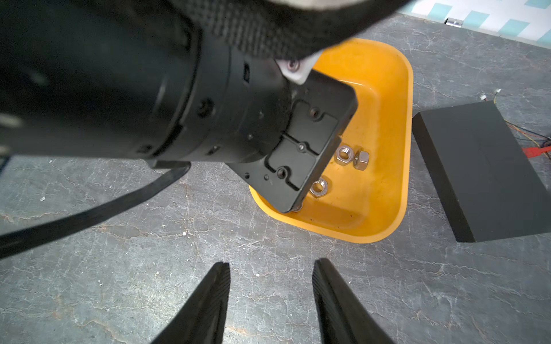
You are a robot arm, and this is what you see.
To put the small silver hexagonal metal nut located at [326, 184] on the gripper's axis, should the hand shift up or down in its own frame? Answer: It's down.
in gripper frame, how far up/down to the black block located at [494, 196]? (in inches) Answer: Move 1.6 inches down.
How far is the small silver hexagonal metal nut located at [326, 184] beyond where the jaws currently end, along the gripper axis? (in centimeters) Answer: Close to 16.2 centimeters.
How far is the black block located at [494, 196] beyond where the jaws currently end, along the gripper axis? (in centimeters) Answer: Close to 12.7 centimeters.
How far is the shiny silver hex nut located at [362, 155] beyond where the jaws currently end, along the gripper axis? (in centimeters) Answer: Close to 17.4 centimeters.
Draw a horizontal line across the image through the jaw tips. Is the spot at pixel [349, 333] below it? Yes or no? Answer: Yes.
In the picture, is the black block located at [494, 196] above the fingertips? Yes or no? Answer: Yes.
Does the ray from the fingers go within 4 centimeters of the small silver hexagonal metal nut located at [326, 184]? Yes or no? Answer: no
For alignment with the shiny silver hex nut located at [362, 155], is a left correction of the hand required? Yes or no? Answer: no
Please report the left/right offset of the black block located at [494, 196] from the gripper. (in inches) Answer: Just about 10.2 inches to the right.
